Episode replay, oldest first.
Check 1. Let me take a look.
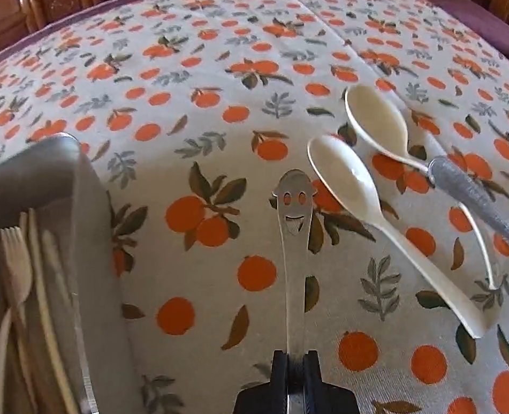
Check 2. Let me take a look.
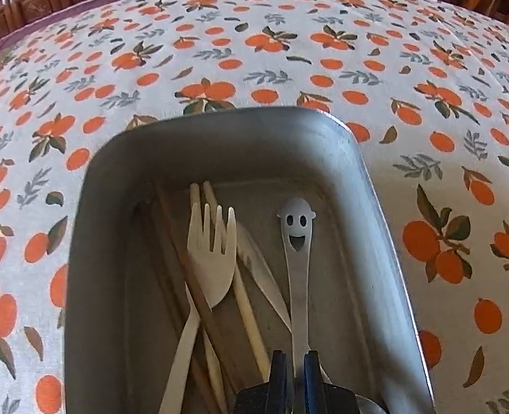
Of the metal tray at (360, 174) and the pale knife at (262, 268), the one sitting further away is the pale knife.
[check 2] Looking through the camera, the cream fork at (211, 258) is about 16.1cm away.
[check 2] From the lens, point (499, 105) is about 26.6cm away.
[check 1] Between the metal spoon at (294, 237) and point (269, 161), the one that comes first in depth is the metal spoon at (294, 237).
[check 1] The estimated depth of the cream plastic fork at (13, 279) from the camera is 16.8cm.
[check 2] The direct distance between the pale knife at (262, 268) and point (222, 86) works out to 16.8cm.
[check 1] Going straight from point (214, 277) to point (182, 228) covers 3.9cm.
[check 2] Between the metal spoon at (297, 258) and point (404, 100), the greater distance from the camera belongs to point (404, 100).
